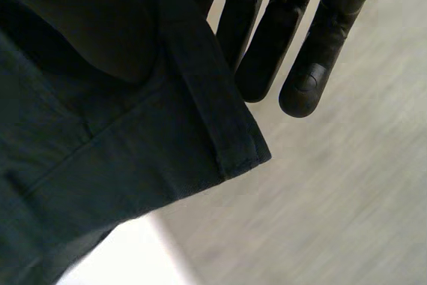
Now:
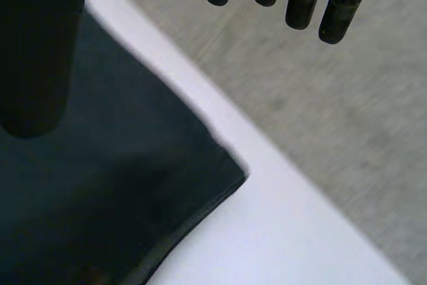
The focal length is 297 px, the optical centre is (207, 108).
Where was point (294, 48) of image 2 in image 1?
[232, 205]
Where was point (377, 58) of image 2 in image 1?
[301, 231]
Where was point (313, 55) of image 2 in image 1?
[247, 215]
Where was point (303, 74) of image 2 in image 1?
[237, 231]
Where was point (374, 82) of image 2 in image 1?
[298, 252]
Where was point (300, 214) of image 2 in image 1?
out of view
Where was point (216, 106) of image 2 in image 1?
[151, 249]
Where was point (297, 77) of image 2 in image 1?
[232, 233]
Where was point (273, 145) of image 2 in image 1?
out of view
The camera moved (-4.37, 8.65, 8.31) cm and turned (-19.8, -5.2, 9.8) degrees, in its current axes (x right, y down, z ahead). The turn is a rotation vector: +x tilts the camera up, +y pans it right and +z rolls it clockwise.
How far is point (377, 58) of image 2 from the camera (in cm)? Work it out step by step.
Match in image 1: (301, 231)
Lens distortion: small
Without the rotation = (301, 231) rotated by (19.8, 5.2, -9.8) degrees = (335, 106)
Shift in y = 106 - 58 = 48 px
Pixels from centre = 106 - 108 = -2 px
Depth = (focal length * move down - pixels from centre * move ahead) / shift = (297 * 8.65 - (-2) * 8.31) / 48 = (2569.05 - (-16.62)) / 48 = 2585.67 / 48 = 53.9 cm
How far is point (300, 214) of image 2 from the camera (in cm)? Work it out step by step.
Match in image 1: out of view, so can't triangulate
Estimated depth ≈ 52.6 cm
